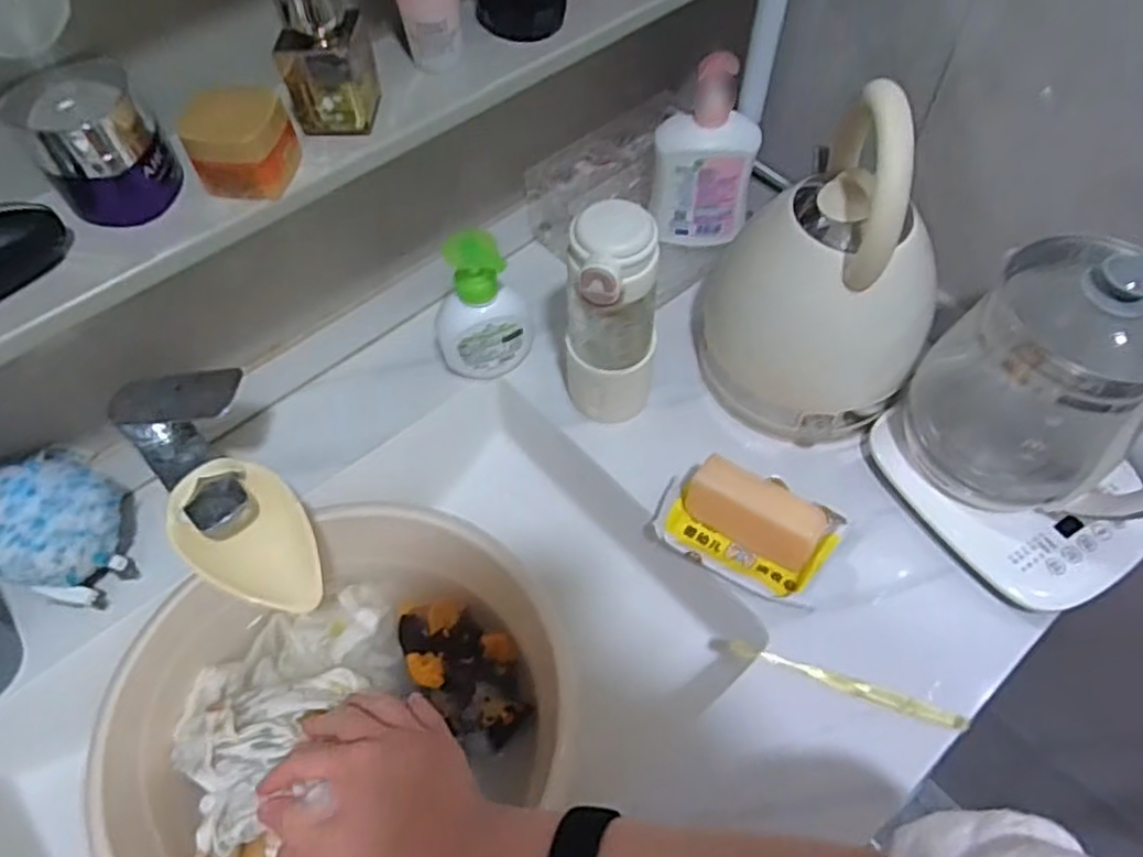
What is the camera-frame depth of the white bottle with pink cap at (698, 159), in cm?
71.0
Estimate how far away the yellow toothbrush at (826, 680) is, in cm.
56.7
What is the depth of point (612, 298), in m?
0.584
